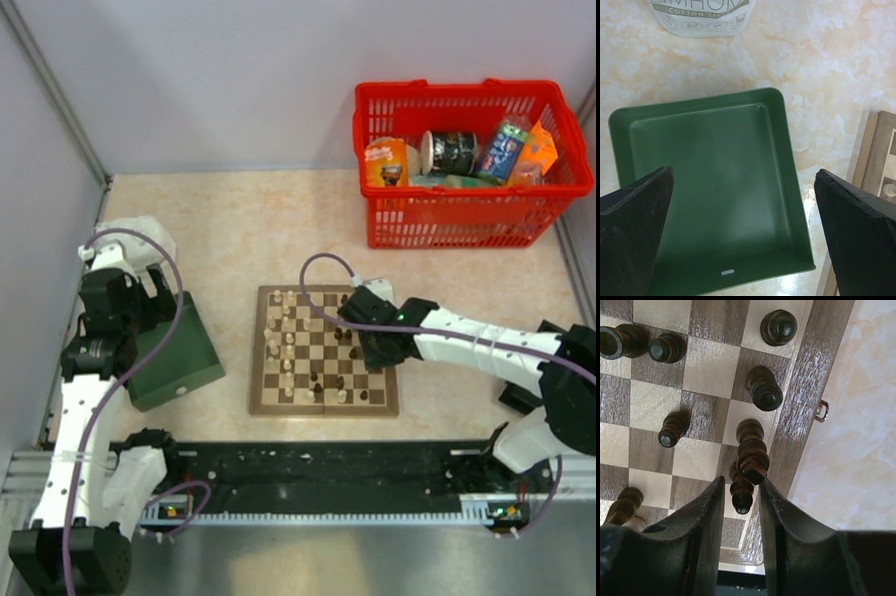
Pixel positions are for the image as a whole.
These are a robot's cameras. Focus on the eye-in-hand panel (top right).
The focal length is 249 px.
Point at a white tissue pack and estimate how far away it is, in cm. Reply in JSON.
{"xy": [702, 11], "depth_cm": 25.9}
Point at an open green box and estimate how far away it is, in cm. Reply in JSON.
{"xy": [705, 181], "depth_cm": 30.6}
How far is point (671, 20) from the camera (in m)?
0.28
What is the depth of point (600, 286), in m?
0.08
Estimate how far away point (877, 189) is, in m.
0.31
